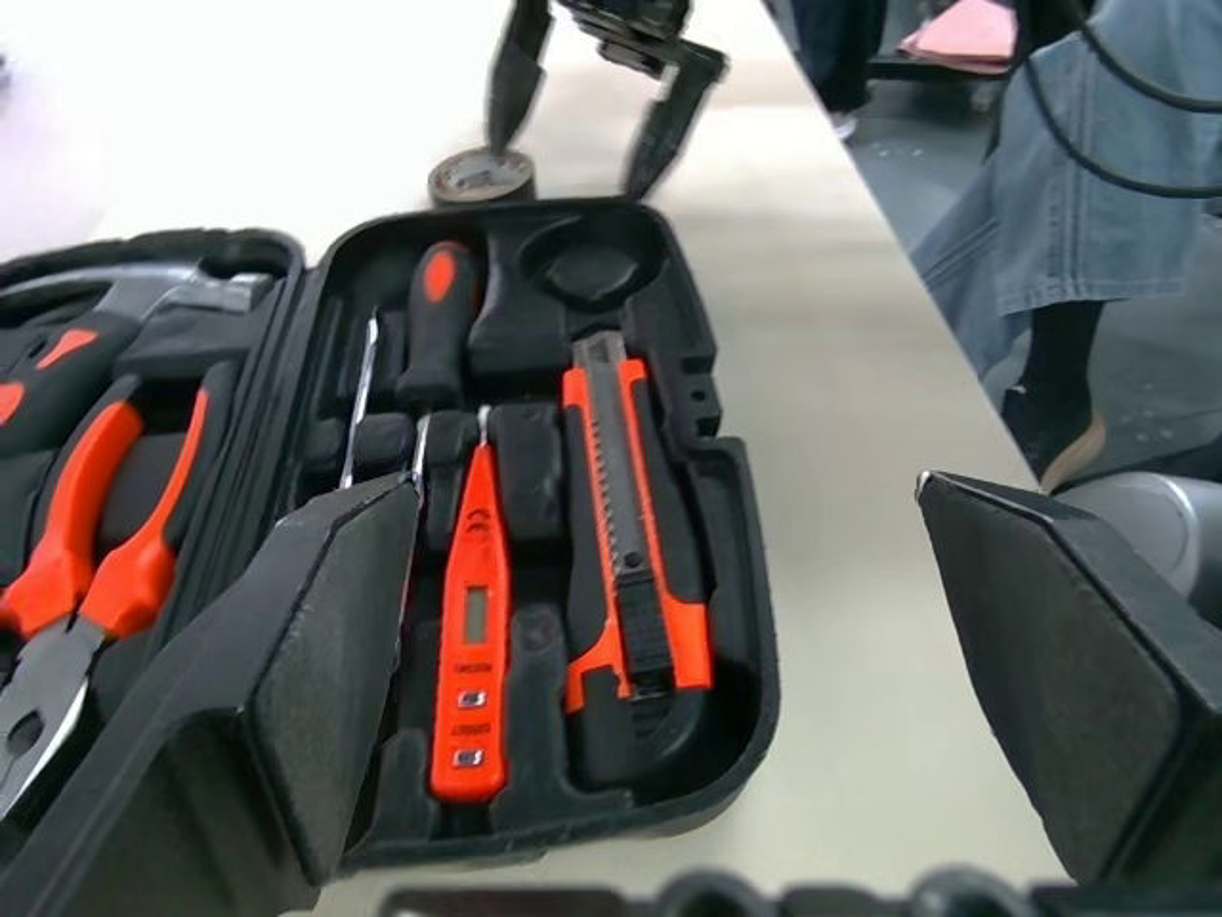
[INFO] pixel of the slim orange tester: (470, 652)
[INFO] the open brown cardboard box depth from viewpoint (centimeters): no open brown cardboard box visible
